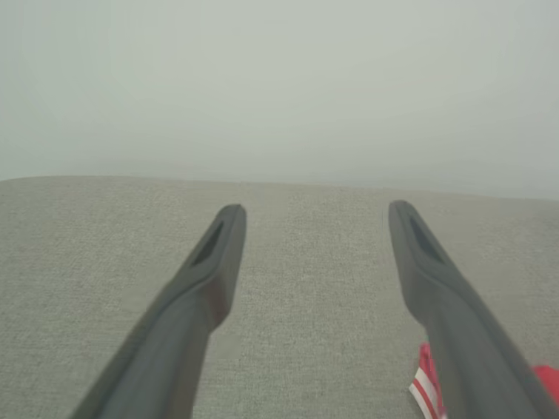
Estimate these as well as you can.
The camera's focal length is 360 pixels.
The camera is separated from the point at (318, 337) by 27.5 cm.
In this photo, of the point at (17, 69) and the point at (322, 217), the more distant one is the point at (17, 69).
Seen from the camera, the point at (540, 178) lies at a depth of 66.1 cm.
